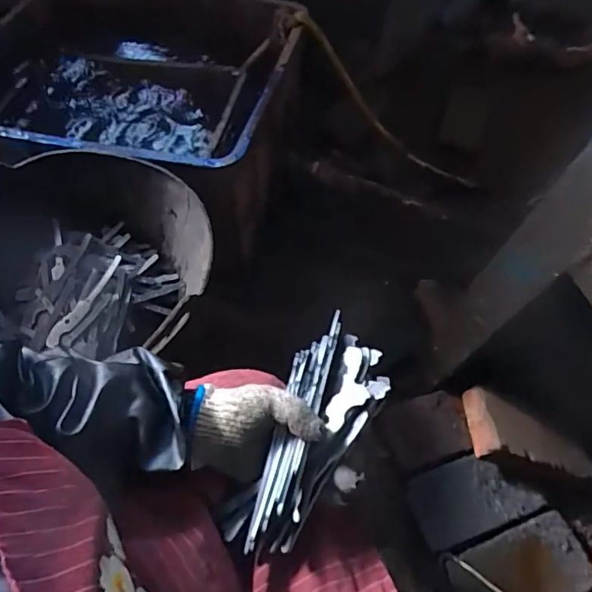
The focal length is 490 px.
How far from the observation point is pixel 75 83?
93.7cm

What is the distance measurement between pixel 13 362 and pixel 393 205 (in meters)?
0.812

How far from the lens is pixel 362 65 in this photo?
135.0 centimetres

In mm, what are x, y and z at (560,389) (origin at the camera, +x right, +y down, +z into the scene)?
(444, 155, 885)

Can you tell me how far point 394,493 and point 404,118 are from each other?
40.30 inches

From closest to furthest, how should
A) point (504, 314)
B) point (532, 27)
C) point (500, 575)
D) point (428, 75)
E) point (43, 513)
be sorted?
point (43, 513) < point (504, 314) < point (500, 575) < point (428, 75) < point (532, 27)

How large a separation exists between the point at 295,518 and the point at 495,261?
462 mm

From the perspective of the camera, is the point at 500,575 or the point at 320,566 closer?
the point at 320,566

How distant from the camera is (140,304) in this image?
77.8cm

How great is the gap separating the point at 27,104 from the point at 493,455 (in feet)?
3.333

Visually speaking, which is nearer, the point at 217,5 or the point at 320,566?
the point at 320,566

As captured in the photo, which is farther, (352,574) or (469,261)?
(469,261)

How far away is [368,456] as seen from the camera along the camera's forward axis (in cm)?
91.1

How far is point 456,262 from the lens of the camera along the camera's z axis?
1.035 m

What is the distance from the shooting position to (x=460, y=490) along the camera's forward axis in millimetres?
880

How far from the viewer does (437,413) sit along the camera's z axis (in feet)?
3.092

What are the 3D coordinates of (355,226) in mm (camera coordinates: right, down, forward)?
(125, -150, 1060)

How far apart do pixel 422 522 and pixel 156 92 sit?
3.006 ft

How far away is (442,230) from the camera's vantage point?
102.0 centimetres

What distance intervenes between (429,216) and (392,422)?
1.348 ft

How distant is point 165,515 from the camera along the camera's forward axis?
1.392 feet

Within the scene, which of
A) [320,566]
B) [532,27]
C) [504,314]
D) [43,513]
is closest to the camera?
[43,513]

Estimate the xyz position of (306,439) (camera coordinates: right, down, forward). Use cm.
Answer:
(0.8, 12.0, 43.0)
